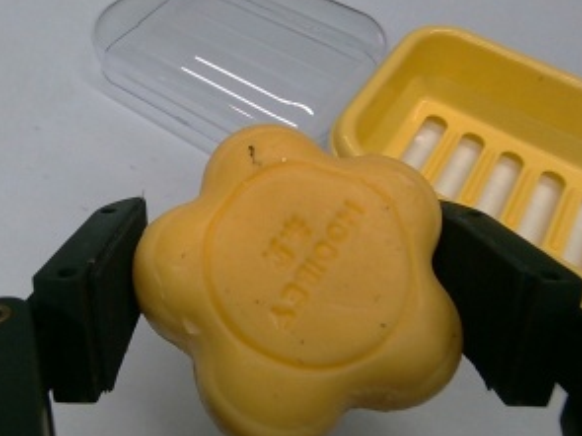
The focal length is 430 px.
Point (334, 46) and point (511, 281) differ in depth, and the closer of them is point (511, 281).
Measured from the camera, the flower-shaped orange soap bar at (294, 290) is 2.8 in away.
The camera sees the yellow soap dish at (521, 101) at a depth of 7.5 in.
